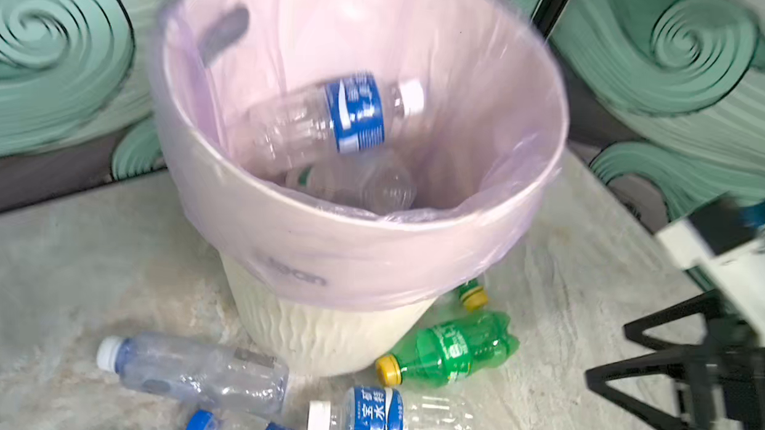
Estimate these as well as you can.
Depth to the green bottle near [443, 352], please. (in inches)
~17.0 in.
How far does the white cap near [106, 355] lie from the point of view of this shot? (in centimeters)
~40.1 cm.
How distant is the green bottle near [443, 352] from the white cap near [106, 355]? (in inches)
~13.1 in.
